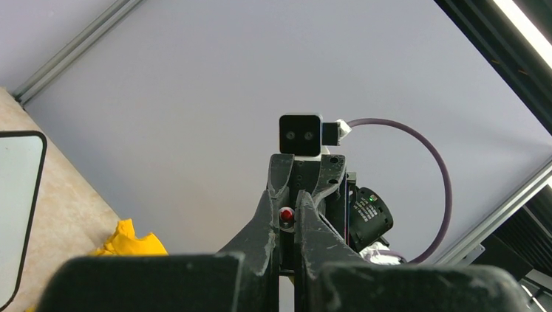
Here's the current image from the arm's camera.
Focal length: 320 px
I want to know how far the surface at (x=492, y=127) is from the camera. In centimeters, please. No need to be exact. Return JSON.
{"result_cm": 79}

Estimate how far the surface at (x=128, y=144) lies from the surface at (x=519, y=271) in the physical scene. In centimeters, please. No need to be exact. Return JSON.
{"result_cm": 112}

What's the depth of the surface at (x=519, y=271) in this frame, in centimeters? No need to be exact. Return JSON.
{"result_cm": 86}

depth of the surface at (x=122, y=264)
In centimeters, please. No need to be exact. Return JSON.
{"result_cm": 3}

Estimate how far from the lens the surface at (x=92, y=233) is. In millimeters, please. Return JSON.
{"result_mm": 638}

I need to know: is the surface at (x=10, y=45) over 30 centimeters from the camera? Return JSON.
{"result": true}

